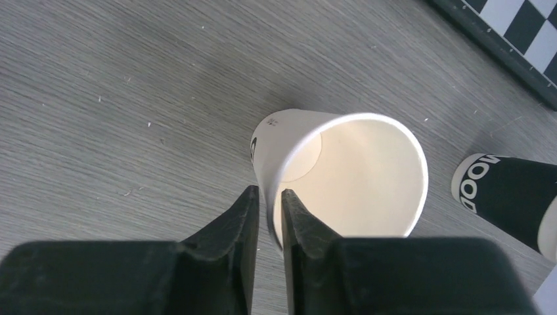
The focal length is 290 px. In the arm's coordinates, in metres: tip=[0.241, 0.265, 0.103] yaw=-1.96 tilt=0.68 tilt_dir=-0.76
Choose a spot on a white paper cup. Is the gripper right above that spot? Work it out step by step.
White paper cup: pixel (347, 159)
Where the gripper would land: (240, 157)
Gap right in the picture ≈ 0.066 m
Gap up in the picture ≈ 0.007 m
Picture right, in the arm's axes = (cos(yaw), sin(yaw)) = (cos(-1.96), sin(-1.96)) = (-0.379, -0.925)
Picture up, in the arm's axes = (-sin(yaw), cos(yaw)) = (0.925, -0.379)
Move = gap right × picture right + gap up × picture up = 0.066 × (-0.379, -0.925) + 0.007 × (0.925, -0.379) = (-0.019, -0.064) m
New position = tip + move = (0.241, 0.265) + (-0.019, -0.064) = (0.222, 0.201) m
Length of the move = √((-0.019)² + (-0.064)²) = 0.067 m
Lined up (within 0.02 m)? 0.067 ≥ 0.02, so no
